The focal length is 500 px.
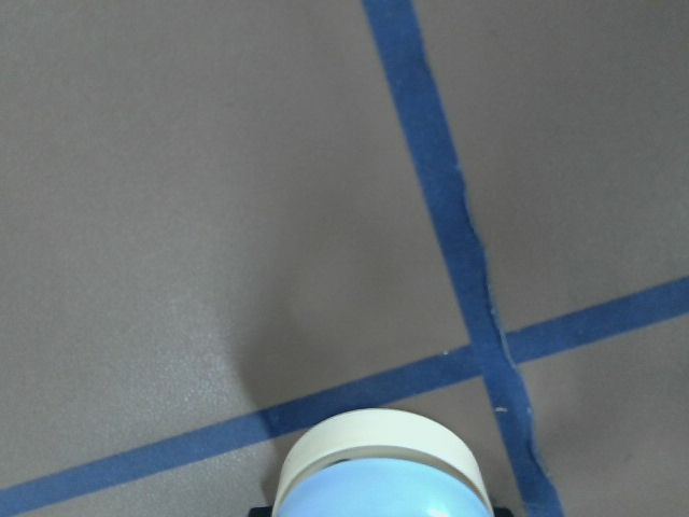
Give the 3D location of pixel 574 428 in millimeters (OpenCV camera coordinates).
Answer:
(71, 51, 154)

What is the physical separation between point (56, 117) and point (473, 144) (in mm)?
108

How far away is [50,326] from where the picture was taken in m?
0.147

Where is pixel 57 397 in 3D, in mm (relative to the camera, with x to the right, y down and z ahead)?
(-89, 42, 155)

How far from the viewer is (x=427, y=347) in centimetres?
14.8

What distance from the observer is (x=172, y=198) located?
0.442 ft

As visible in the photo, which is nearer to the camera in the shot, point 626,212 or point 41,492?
point 626,212

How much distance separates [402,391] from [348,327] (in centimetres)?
2.7

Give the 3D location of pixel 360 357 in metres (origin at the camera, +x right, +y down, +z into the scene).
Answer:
(0.004, 0.028, 0.149)

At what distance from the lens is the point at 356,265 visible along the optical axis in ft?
0.451

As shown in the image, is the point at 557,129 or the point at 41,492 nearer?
the point at 557,129

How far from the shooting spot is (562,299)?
14.2cm

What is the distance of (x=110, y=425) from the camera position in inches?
6.27

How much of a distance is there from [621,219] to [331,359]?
89 mm

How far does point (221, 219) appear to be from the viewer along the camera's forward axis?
13.5cm

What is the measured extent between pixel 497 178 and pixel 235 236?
71 millimetres

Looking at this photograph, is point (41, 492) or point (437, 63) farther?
point (41, 492)

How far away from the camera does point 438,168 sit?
0.427 feet

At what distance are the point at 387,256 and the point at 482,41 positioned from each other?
59mm

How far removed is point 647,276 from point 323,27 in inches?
4.32

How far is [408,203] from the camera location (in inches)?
5.22
